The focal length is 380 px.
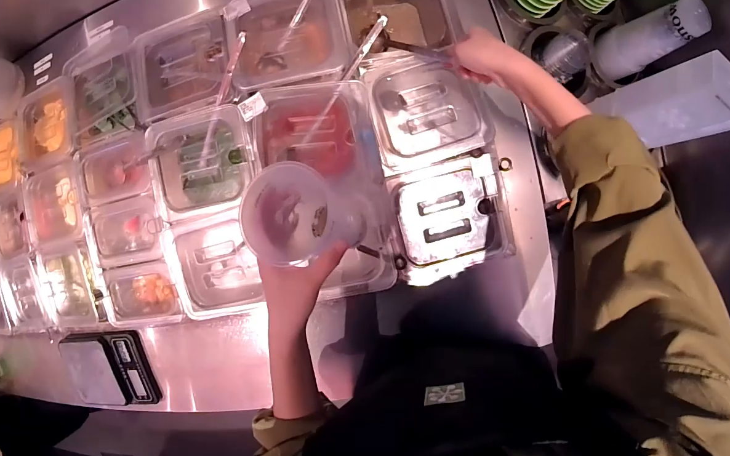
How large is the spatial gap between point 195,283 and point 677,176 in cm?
90.4

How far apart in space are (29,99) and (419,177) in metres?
0.780

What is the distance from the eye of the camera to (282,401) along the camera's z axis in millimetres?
371

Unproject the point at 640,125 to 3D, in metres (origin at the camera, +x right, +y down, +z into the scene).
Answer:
(0.348, -0.118, 0.373)

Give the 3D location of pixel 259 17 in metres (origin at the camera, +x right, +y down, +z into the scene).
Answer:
(-0.164, -0.322, 0.506)

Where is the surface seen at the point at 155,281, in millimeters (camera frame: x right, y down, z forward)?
(-386, 108, 627)

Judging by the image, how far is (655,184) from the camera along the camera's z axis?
272mm

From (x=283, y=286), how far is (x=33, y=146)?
0.648 meters

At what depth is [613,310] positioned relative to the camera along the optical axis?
254 millimetres

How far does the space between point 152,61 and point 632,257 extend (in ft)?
2.279

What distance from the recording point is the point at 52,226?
551 mm

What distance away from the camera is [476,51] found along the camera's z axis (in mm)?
369

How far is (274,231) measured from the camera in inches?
14.27

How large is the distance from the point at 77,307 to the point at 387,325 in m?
0.575

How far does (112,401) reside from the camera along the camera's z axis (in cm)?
55.3

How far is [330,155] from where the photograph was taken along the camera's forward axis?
54.7 centimetres

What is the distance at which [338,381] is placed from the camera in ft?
2.015

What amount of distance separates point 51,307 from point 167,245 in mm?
340

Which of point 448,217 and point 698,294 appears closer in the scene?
point 698,294
